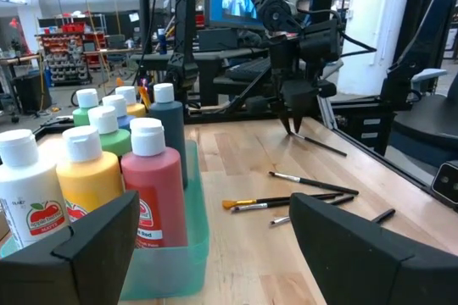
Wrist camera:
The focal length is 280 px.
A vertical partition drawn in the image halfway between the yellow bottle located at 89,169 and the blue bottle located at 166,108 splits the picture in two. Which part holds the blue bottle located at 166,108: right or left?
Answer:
Right.
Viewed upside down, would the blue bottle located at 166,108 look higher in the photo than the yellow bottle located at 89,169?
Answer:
No.
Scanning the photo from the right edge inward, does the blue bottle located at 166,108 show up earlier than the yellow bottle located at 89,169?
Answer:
Yes.
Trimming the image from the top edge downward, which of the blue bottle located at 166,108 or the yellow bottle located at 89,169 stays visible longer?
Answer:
The yellow bottle.
